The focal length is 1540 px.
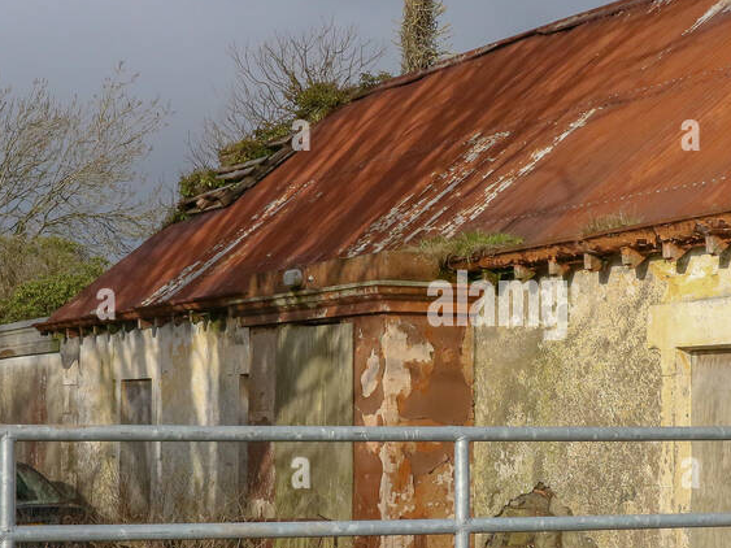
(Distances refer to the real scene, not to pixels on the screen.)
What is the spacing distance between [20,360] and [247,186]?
150 inches

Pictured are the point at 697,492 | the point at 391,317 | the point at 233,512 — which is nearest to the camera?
the point at 697,492

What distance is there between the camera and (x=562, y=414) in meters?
9.47

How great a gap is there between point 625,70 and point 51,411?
867 cm

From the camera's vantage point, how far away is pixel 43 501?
1412 cm

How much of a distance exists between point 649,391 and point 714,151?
4.80 ft

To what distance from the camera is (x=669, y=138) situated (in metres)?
9.68

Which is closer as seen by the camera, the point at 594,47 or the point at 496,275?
the point at 496,275

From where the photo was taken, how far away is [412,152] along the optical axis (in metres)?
13.6

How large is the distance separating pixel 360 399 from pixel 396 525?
575 cm

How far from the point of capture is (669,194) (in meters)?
8.68

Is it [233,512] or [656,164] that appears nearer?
[656,164]

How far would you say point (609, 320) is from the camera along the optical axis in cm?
910

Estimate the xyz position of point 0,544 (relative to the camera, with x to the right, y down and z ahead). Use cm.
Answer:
(-102, 76, 437)

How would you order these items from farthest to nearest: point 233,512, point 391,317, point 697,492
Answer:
1. point 233,512
2. point 391,317
3. point 697,492

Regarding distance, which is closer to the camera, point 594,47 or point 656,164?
point 656,164

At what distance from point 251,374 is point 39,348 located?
21.0 ft

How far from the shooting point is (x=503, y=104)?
13355 mm

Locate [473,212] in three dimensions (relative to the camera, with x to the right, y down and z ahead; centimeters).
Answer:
(75, -43, 1070)

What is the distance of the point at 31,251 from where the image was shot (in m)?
27.3

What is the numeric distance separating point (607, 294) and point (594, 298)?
0.43 ft

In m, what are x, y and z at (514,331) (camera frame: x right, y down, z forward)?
(0.98, 0.38, 10.02)

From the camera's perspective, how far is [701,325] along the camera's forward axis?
832cm
